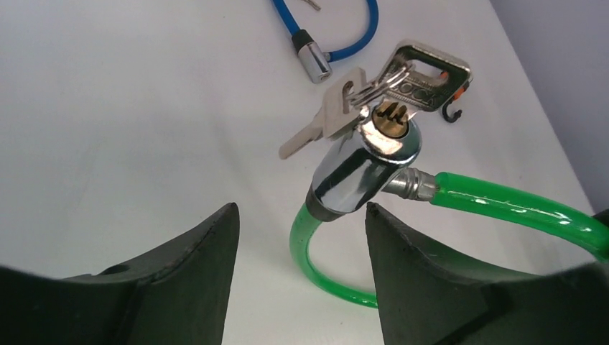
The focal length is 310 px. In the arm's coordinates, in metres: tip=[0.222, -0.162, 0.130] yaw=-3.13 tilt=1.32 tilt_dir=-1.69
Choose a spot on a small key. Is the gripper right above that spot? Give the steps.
Small key: pixel (337, 118)
Spot straight below the gripper: (302, 210)
Offset right in the picture ≈ -0.020 m, ignoring height (the point only appears right of the landing spot because of the viewpoint)
Offset up in the picture ≈ 0.009 m
Picture right, in the arm's axes = (cos(yaw), sin(yaw)) = (cos(-3.13), sin(-3.13)) = (-1.000, -0.012)
Picture up, in the arm's axes = (-sin(yaw), cos(yaw)) = (0.012, -1.000)
Move = offset right × picture right + offset up × picture up = -0.020 × (-1.000, -0.012) + 0.009 × (0.012, -1.000) = (0.020, -0.009) m
Target = tip + move = (0.222, -0.162) + (0.020, -0.009) = (0.242, -0.171) m
Length of the move = √(0.020² + (-0.009)²) = 0.022 m
Lined up (within 0.02 m)? 0.022 ≥ 0.02, so no
